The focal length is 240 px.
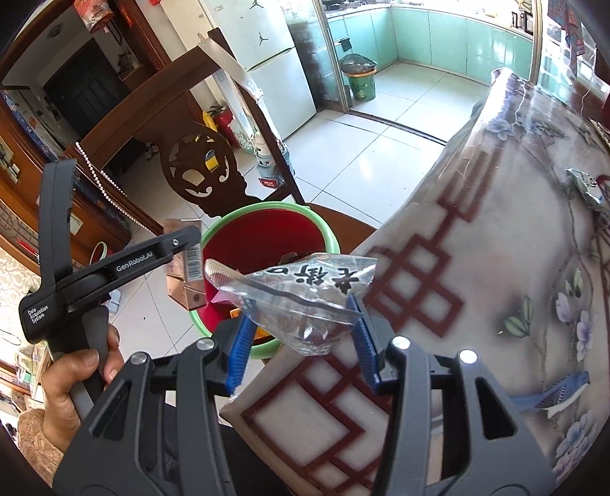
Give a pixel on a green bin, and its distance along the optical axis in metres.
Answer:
(360, 81), 1.478 metres

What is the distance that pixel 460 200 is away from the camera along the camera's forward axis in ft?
0.653

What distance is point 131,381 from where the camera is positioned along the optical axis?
50 mm

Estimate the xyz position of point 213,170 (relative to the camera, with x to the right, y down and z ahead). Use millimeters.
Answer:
(-210, -161, 505)

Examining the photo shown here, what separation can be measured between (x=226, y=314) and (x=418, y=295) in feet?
1.060

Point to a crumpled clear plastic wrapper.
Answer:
[301,294]

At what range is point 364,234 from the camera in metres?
0.558

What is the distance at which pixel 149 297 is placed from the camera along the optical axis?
1249 mm

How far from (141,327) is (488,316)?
162.4cm

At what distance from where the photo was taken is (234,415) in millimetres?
153

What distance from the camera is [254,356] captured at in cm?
25.7

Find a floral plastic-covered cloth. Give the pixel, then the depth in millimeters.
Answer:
[496,267], 157 millimeters

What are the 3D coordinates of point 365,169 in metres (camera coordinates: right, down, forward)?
(0.346, -0.389, 1.248)

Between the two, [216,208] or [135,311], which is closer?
[216,208]

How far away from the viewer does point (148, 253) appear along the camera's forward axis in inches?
4.98

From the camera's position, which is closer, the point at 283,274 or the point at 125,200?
the point at 283,274

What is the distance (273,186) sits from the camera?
67.9 centimetres

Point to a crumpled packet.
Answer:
(586, 191)

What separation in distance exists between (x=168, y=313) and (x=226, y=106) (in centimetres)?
146.7

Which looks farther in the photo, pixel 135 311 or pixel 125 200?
pixel 135 311

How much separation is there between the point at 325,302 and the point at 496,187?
0.790 feet
